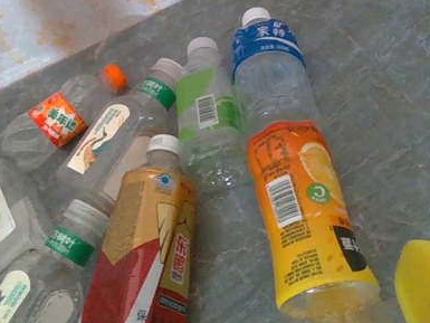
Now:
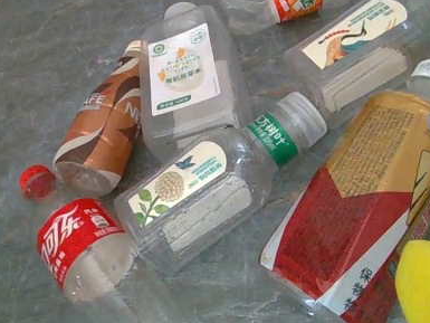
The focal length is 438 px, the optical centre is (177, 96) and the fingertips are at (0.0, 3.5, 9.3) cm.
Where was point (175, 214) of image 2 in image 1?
out of view
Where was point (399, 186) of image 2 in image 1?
[147, 237]
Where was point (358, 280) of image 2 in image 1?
[136, 322]
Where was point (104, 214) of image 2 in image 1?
out of view
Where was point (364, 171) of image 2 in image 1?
[123, 237]
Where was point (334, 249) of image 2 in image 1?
[115, 308]
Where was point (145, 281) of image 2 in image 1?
out of view
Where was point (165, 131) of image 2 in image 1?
out of view
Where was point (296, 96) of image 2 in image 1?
[75, 203]
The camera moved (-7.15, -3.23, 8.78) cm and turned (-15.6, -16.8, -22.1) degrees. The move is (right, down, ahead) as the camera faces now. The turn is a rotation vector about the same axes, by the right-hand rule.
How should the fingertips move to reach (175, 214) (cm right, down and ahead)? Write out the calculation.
Same point in image 1: out of view, so can't triangulate
Depth by eye ≈ 29.6 cm
Right of the camera = (x − centre x) × depth ÷ focal length = (175 − 177) × 29.6 ÷ 438 = -0.1 cm
Down from the camera = (y − centre y) × depth ÷ focal length = (214 − 96) × 29.6 ÷ 438 = 8.0 cm
From the fingertips = (right, down, depth) − fingertips = (-0.1, 8.0, 29.6) − (0.0, 3.5, 9.3) = (-0.1, 4.5, 20.3) cm
Between the fingers? no
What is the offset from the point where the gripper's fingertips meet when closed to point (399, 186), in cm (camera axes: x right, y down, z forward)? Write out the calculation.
Same point in image 1: (147, 237)
Lens distortion: small
With the camera's turn undone = (147, 237) rotated by (15.6, 16.8, 22.1) degrees = (246, 120)
Disparity in x = 246 − 399 = -153 px
Pixels from centre = 246 − 177 = 69 px
Depth = (focal length × move right − pixels from centre × move ahead) ÷ disparity = (438 × (-7.15) − 69 × 8.78) ÷ (-153) = (-3131.7 − 605.82) ÷ (-153) = -3737.52 ÷ (-153) = 24.4 cm
Right of the camera = (x − centre x) × depth ÷ focal length = (399 − 177) × 24.4 ÷ 438 = 12.4 cm
Down from the camera = (y − centre y) × depth ÷ focal length = (186 − 96) × 24.4 ÷ 438 = 5.0 cm
From the fingertips = (right, down, depth) − fingertips = (12.4, 5.0, 24.4) − (0.0, 3.5, 9.3) = (12.4, 1.5, 15.1) cm
Between the fingers? no
